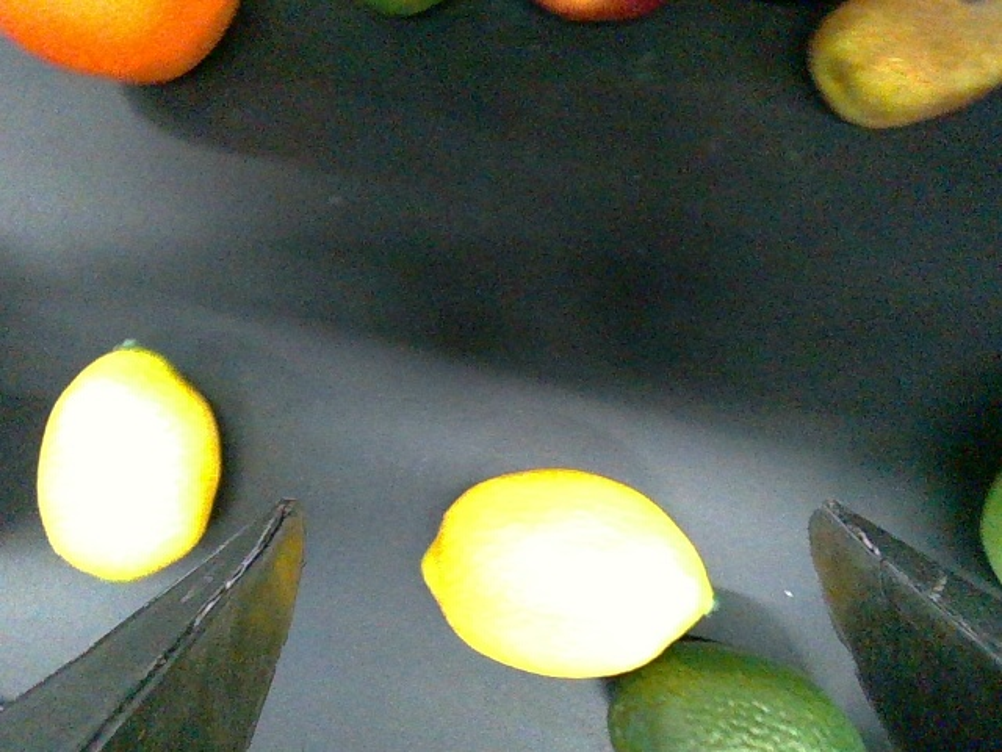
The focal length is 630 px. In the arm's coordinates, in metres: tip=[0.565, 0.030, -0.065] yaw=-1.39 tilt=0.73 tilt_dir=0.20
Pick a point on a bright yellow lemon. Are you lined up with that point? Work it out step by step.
Bright yellow lemon: pixel (564, 572)
Where the gripper would land if lowered straight down: (529, 518)
Offset right in the picture ≈ 0.010 m
Offset up in the picture ≈ -0.016 m
Picture right, in the arm's axes = (cos(yaw), sin(yaw)) = (cos(-1.39), sin(-1.39)) = (0.180, -0.984)
Picture up, in the arm's axes = (-sin(yaw), cos(yaw)) = (0.984, 0.180)
Move = offset right × picture right + offset up × picture up = 0.010 × (0.180, -0.984) + (-0.016) × (0.984, 0.180) = (-0.014, -0.013) m
New position = tip + move = (0.565, 0.030) + (-0.014, -0.013) = (0.551, 0.017) m
Length of the move = √((-0.014)² + (-0.013)²) = 0.019 m
Lined up (within 0.02 m)? 0.019 < 0.02, so yes
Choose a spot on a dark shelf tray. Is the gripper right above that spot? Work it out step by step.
Dark shelf tray: pixel (517, 300)
Where the gripper would land if lowered straight down: (529, 518)
Offset right in the picture ≈ -0.004 m
Offset up in the picture ≈ 0.084 m
Picture right, in the arm's axes = (cos(yaw), sin(yaw)) = (cos(-1.39), sin(-1.39)) = (0.180, -0.984)
Picture up, in the arm's axes = (-sin(yaw), cos(yaw)) = (0.984, 0.180)
Move = offset right × picture right + offset up × picture up = -0.004 × (0.180, -0.984) + 0.084 × (0.984, 0.180) = (0.082, 0.019) m
New position = tip + move = (0.565, 0.030) + (0.082, 0.019) = (0.647, 0.049) m
Length of the move = √(0.082² + 0.019²) = 0.084 m
Lined up (within 0.02 m)? 0.084 ≥ 0.02, so no
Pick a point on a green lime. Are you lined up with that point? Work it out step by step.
Green lime: pixel (728, 707)
Where the gripper would land if lowered straight down: (529, 518)
Offset right in the picture ≈ 0.063 m
Offset up in the picture ≈ -0.057 m
Picture right, in the arm's axes = (cos(yaw), sin(yaw)) = (cos(-1.39), sin(-1.39)) = (0.180, -0.984)
Picture up, in the arm's axes = (-sin(yaw), cos(yaw)) = (0.984, 0.180)
Move = offset right × picture right + offset up × picture up = 0.063 × (0.180, -0.984) + (-0.057) × (0.984, 0.180) = (-0.045, -0.072) m
New position = tip + move = (0.565, 0.030) + (-0.045, -0.072) = (0.520, -0.042) m
Length of the move = √((-0.045)² + (-0.072)²) = 0.085 m
Lined up (within 0.02 m)? 0.085 ≥ 0.02, so no
